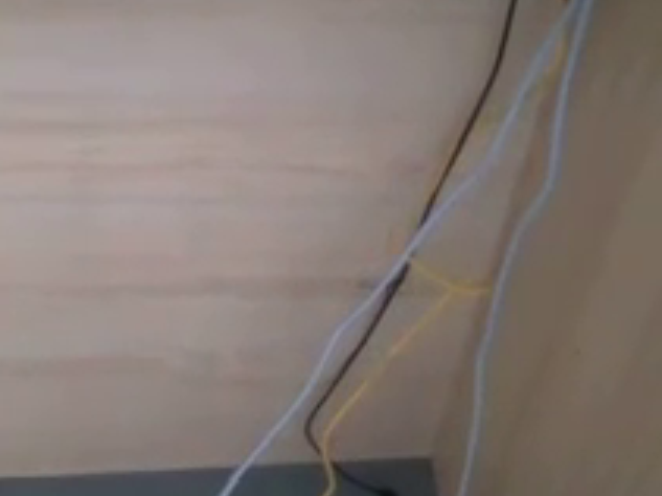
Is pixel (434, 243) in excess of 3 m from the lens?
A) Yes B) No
B)
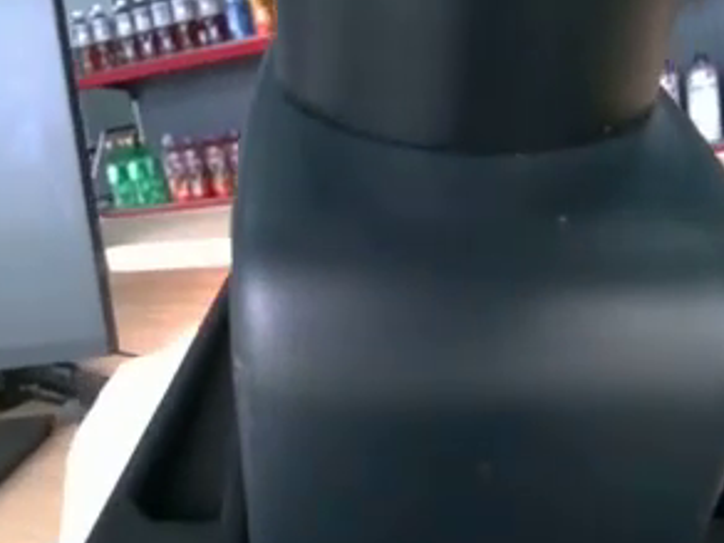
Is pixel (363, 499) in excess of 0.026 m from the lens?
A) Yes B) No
A)
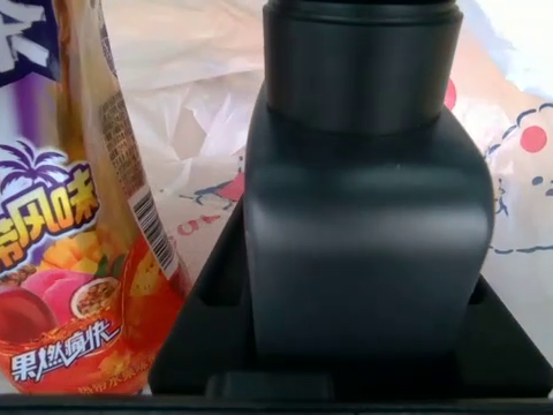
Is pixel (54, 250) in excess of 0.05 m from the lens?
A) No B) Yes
B)
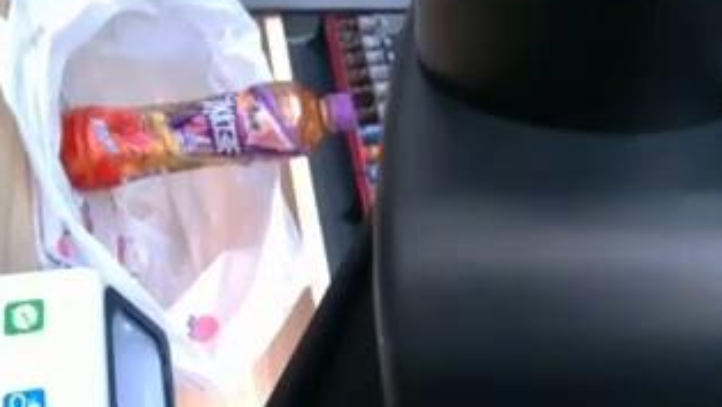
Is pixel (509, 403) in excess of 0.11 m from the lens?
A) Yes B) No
B)
